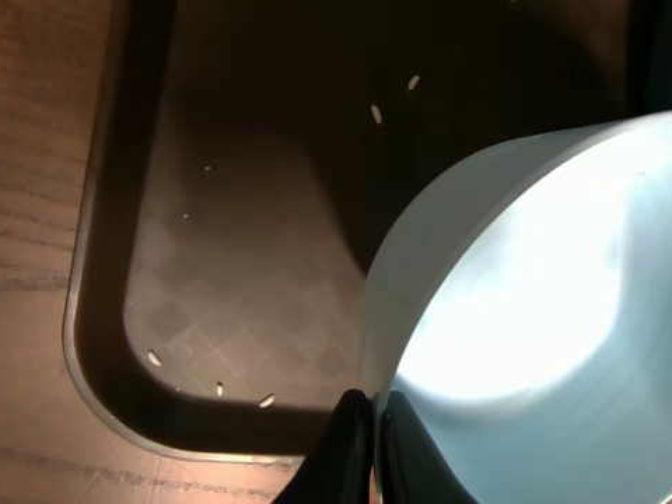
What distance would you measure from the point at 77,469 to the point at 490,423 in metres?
0.147

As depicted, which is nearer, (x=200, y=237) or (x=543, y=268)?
(x=543, y=268)

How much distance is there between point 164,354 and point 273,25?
117mm

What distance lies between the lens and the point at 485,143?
174 mm

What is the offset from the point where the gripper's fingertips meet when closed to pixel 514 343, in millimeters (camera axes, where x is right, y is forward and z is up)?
(52, 48, 4)

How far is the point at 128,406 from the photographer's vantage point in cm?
15.7

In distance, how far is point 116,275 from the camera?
153mm

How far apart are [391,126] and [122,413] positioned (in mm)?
134

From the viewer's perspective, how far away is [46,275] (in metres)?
0.152

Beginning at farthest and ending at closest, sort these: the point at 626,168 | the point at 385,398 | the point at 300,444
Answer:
the point at 300,444 > the point at 626,168 > the point at 385,398

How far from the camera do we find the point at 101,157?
0.144 m

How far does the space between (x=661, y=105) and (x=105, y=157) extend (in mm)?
198

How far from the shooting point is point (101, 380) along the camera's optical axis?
152 millimetres

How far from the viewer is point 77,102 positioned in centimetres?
14.3

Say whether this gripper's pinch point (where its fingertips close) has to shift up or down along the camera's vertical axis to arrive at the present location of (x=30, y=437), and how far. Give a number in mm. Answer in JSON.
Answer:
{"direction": "down", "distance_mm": 30}

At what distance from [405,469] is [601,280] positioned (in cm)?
11.0

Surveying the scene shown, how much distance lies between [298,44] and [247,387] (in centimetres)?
12.3

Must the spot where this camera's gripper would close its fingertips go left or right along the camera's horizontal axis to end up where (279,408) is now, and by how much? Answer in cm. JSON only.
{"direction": "left", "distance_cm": 2.8}

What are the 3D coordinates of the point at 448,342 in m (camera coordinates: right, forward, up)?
(0.034, 0.137, -0.028)

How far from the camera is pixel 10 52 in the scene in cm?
13.6

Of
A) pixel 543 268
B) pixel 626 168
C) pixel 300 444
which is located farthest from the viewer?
pixel 300 444

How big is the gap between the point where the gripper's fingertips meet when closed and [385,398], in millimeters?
15

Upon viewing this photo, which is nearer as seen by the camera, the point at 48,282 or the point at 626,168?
the point at 626,168

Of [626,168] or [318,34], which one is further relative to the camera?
[318,34]

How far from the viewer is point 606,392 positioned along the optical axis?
143 millimetres

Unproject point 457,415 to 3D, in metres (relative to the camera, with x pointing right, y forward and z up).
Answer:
(0.040, 0.145, -0.053)

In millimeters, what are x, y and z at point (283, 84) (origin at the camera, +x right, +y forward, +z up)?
(-17, 153, 56)
